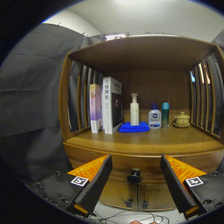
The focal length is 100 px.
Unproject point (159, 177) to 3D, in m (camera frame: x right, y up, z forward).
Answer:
(0.116, -0.209, 0.202)

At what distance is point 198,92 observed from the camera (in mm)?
338

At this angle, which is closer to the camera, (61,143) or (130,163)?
(130,163)

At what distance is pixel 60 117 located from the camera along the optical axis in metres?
0.331

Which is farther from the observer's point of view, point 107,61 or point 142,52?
point 107,61

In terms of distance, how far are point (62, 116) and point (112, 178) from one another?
288 millimetres

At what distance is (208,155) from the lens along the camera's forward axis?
150mm

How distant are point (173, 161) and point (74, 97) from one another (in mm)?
917

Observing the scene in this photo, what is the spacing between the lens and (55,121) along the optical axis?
773mm

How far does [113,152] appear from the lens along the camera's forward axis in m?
0.258

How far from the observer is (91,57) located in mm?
363

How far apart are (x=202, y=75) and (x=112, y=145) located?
495mm

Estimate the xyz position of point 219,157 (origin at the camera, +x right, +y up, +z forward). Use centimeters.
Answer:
(29.0, -15.1, 13.2)

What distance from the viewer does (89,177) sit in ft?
0.272

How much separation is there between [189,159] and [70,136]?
40.0 cm

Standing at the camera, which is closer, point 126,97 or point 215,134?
point 215,134

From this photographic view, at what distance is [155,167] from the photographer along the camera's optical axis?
0.209 m
